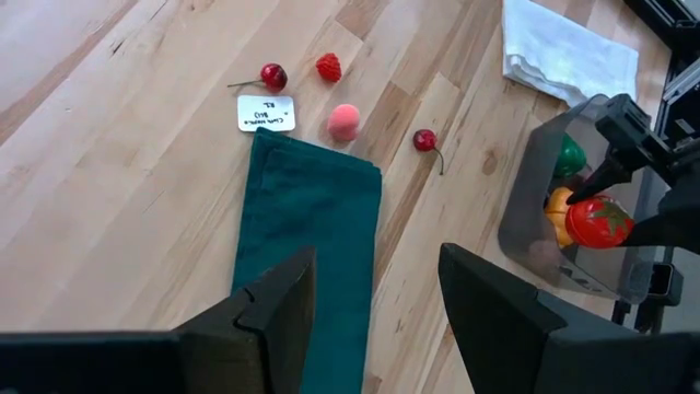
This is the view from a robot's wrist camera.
Prompt: To bring the strawberry @ <327, 69> to the tupperware, should the robot move it toward the left or the right side of the image?
A. right
B. left
Response: A

Prompt: Find the dark green cloth @ <317, 203> in the image. Is the tupperware to the right or left of it?
A. left
B. right
Response: B

Prompt: Does the pink fruit @ <345, 120> come in wider than 1 cm?
A. Yes
B. No
Response: A

